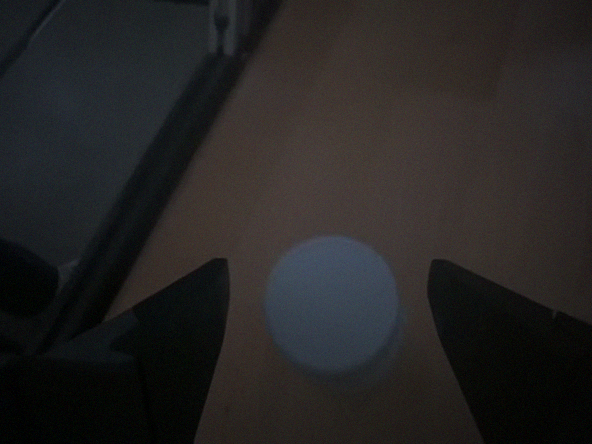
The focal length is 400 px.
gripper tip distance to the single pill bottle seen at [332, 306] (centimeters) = 2
